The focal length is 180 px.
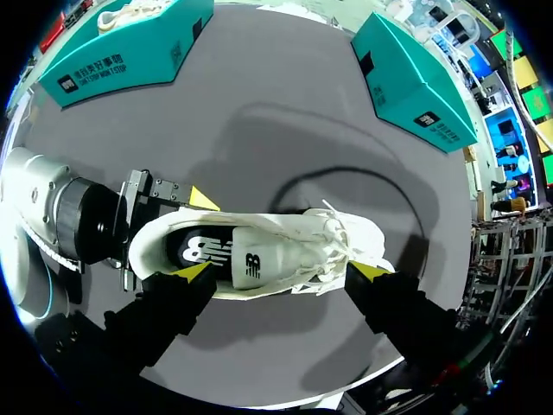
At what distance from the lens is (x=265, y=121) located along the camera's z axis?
25.7 centimetres

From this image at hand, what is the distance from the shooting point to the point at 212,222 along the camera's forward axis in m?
0.143

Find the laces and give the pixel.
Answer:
(333, 238)

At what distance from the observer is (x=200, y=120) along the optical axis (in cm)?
23.4

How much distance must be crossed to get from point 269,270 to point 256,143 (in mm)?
177

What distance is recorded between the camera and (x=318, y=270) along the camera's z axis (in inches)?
6.23

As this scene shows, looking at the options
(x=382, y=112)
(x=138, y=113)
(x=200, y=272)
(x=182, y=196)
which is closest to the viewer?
(x=200, y=272)

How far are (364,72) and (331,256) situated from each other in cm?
42.7

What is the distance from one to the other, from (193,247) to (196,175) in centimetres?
10.1

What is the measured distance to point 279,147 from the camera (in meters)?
0.257

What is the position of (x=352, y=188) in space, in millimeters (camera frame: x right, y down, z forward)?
(117, -18, 279)

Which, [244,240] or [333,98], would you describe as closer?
[244,240]

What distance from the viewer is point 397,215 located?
299 millimetres

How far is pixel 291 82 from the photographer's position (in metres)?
0.280

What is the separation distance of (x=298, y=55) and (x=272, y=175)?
277 millimetres

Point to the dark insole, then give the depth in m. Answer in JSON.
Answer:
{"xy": [201, 252], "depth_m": 0.172}

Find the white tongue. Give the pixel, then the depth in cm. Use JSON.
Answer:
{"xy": [250, 264], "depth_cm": 13.5}

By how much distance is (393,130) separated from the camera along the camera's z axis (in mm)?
330

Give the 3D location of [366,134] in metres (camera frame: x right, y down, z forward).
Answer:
(0.164, -0.122, 0.304)

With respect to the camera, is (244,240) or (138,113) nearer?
(244,240)
